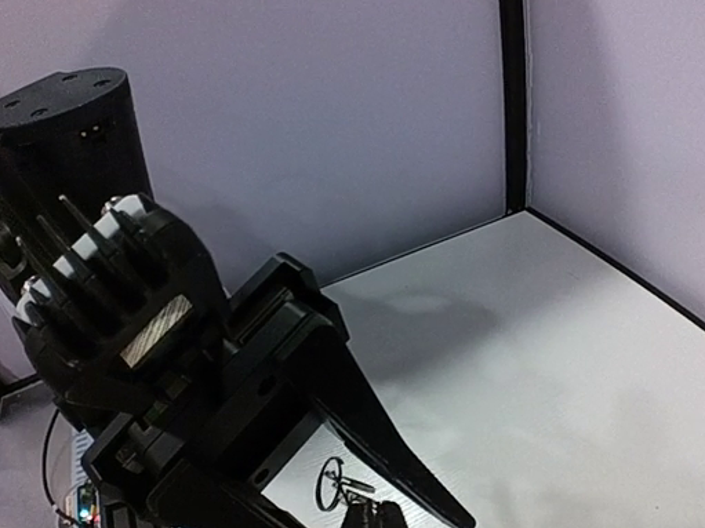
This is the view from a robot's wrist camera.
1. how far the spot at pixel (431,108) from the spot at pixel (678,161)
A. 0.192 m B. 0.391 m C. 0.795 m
B.
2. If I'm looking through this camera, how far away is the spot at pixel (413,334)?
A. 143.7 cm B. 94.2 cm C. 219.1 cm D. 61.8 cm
D.
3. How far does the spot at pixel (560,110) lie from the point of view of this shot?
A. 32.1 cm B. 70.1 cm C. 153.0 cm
B.
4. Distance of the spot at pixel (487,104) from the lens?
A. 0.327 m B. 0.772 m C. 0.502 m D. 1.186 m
B.
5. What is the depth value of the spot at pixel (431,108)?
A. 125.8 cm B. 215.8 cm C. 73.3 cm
C.
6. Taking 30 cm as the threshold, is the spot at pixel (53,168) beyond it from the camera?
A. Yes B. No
B.
